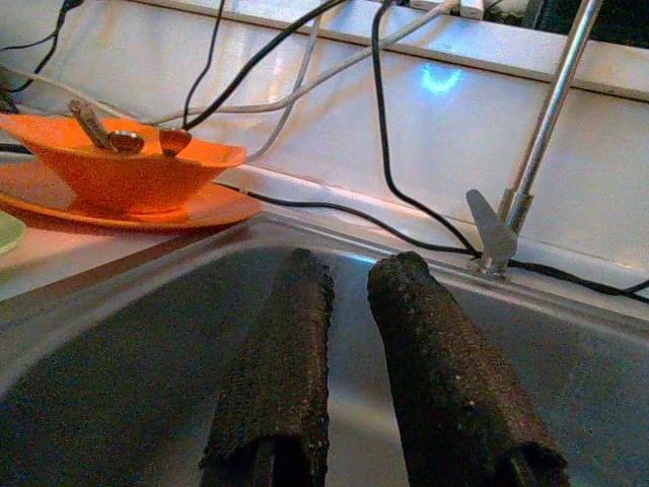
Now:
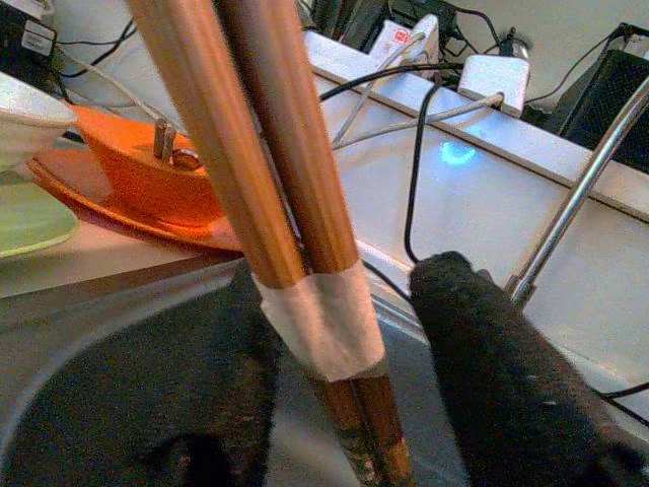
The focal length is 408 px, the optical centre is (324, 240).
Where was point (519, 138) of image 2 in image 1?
[488, 42]
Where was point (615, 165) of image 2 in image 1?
[595, 46]
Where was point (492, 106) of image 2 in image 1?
[450, 12]
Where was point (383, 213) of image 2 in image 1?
[363, 156]
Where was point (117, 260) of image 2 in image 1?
[81, 260]
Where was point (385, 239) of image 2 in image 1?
[371, 182]
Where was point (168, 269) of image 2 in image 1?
[139, 258]
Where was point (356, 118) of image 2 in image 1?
[311, 61]
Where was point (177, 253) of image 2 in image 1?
[149, 240]
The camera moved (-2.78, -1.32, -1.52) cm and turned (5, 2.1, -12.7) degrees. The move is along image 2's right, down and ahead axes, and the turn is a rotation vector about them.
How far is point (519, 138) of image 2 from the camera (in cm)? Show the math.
Match in image 1: (488, 42)
Lens distortion: small
Without the rotation = (488, 42) rotated by (-5, -2.1, 12.7) degrees = (499, 123)
Parallax in x = 499 - 519 = -20 px
Pixels from centre = 499 - 324 = 175 px
Depth = (focal length * move right - pixels from centre * move ahead) / parallax = (408 * (-2.78) - 175 * (-1.52)) / (-20) = (-1134.24 - (-266)) / (-20) = -868.24 / (-20) = 43.4 cm
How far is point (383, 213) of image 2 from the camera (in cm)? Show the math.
Match in image 1: (363, 156)
Lens distortion: small
Without the rotation = (363, 156) rotated by (-5, -2.1, 12.7) degrees = (361, 201)
Parallax in x = 361 - 383 = -22 px
Pixels from centre = 361 - 324 = 37 px
Depth = (focal length * move right - pixels from centre * move ahead) / parallax = (408 * (-2.78) - 37 * (-1.52)) / (-22) = (-1134.24 - (-56.24)) / (-22) = -1078 / (-22) = 49.0 cm
